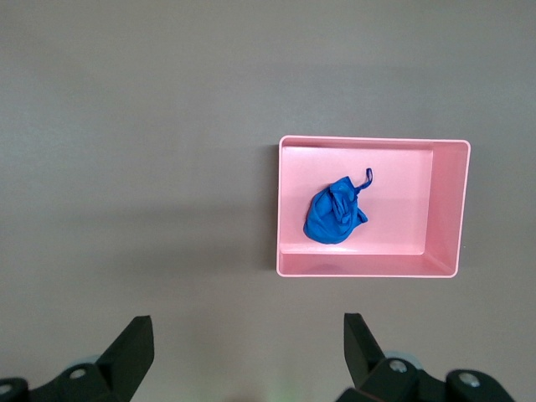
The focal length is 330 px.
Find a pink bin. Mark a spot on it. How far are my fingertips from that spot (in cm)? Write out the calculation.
Where the fingertips would meet: at (248, 320), depth ≈ 16.4 cm
Pink bin: at (412, 204), depth ≈ 64.8 cm
Ahead = object depth - fingertip depth = 64.8 - 16.4 = 48.4 cm
Right of the fingertips ≈ 29.7 cm
Down from the fingertips ≈ -5.5 cm
Straight-line distance = sqrt(ahead^2 + right^2 + down^2) = sqrt(48.4^2 + 29.7^2 + (-5.5)^2) = 57.1 cm
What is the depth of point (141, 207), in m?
0.64
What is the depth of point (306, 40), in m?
0.60
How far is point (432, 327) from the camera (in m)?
0.69
